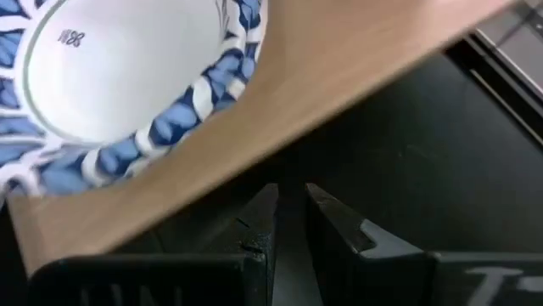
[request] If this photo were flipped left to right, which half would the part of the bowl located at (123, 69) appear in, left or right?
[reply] right
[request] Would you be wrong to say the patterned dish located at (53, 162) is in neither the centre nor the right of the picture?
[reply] no
